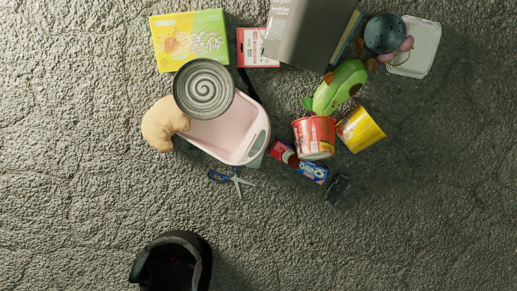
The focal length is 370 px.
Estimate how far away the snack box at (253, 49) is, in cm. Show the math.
Edges: (237, 62), (280, 62)
Real span across the view: about 12.5 cm
Span in the image = 280 - 237 = 43 px
Depth = focal length * real span / span in the image = 370 * 12.5 / 43 = 107.6 cm
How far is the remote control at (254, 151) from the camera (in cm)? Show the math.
Edges: (264, 130), (251, 168)
Real span across the view: about 12.8 cm
Span in the image = sqrt((264 - 251)^2 + (168 - 130)^2) = 40 px
Depth = focal length * real span / span in the image = 370 * 12.8 / 40 = 118.4 cm
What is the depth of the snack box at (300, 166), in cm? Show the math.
Edges: (270, 144), (327, 178)
Real span across the view: about 21.1 cm
Span in the image = sqrt((327 - 270)^2 + (178 - 144)^2) = 66 px
Depth = focal length * real span / span in the image = 370 * 21.1 / 66 = 118.3 cm
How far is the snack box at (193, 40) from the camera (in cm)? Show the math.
Edges: (153, 44), (226, 35)
Real span across the view: about 21.3 cm
Span in the image = sqrt((226 - 153)^2 + (44 - 35)^2) = 74 px
Depth = focal length * real span / span in the image = 370 * 21.3 / 74 = 106.5 cm
